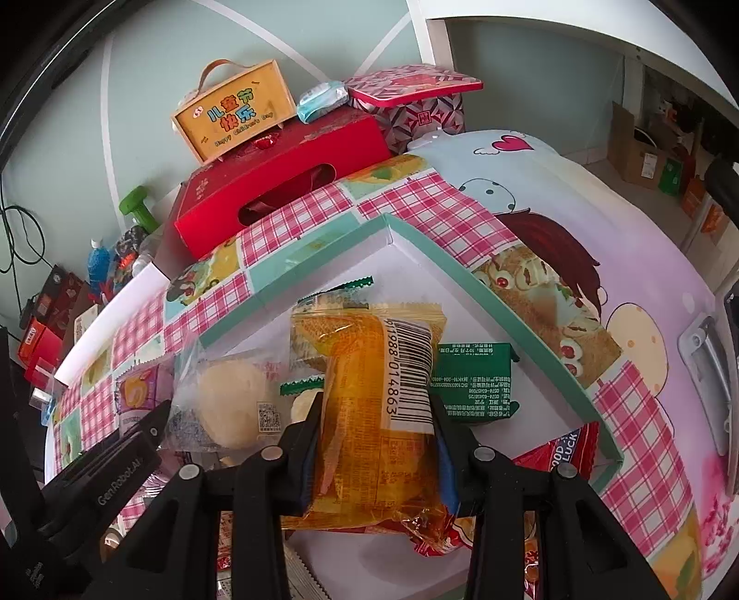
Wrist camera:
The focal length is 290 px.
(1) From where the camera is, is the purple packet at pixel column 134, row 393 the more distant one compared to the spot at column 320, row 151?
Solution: No.
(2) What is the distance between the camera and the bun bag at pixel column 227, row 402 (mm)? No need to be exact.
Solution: ~149 mm.
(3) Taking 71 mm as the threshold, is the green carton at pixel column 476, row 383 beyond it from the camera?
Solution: Yes.
